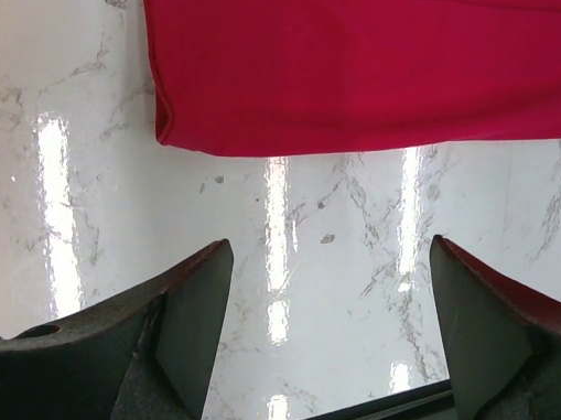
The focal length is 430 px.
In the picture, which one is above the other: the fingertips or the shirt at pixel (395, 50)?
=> the shirt at pixel (395, 50)
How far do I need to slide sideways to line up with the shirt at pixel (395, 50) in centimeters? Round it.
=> right: 4
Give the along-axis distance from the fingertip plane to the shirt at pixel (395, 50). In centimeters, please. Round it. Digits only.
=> 18
